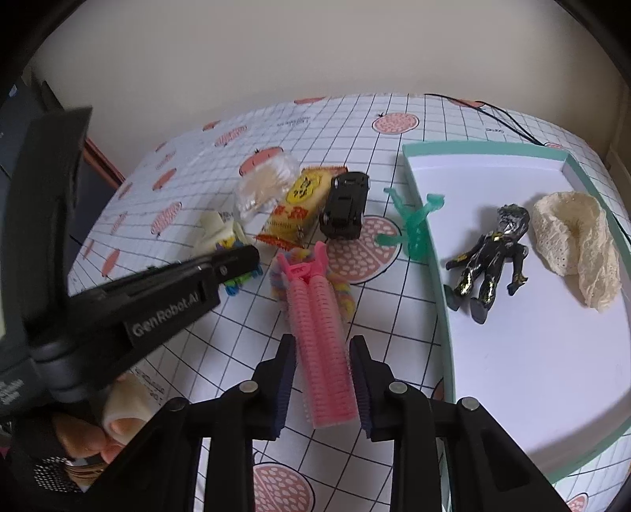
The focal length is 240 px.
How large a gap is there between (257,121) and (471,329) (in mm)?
501

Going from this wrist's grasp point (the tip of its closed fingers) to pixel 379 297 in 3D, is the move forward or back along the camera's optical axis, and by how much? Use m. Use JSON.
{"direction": "forward", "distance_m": 0.045}

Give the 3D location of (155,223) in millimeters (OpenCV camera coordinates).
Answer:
(-282, -94, 340)

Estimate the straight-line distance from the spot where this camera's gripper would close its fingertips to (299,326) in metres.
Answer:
0.016

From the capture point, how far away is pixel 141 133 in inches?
25.71

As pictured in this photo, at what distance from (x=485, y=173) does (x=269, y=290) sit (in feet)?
0.811

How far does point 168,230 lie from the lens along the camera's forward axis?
312 mm

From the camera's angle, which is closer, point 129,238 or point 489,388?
point 489,388

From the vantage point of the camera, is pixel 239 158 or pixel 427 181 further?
pixel 239 158

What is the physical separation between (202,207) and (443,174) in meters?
0.306

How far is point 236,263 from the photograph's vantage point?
0.144 metres

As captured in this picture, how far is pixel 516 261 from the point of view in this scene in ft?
0.403

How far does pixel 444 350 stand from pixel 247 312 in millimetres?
157

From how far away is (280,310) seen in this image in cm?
19.3

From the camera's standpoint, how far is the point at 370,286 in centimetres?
18.0

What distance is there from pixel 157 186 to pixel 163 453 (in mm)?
559

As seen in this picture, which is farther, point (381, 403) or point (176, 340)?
point (176, 340)

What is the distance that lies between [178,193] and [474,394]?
0.482 m

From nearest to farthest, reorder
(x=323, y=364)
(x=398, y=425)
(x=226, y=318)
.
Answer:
(x=398, y=425), (x=323, y=364), (x=226, y=318)

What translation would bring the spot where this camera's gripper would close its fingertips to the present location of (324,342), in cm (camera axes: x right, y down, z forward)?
(0.1, -0.4, -0.8)

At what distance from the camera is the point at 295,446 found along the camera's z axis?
14.0 cm

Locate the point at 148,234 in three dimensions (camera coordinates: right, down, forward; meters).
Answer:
(-0.290, -0.074, 0.333)

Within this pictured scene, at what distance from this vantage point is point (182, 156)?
0.457 meters

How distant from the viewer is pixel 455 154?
19.7 cm

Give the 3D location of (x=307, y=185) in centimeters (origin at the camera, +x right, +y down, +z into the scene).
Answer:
(-1.1, -8.6, 21.4)

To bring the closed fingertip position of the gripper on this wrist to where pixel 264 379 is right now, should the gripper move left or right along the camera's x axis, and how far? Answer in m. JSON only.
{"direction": "left", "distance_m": 0.022}

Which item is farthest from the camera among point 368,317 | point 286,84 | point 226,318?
point 286,84
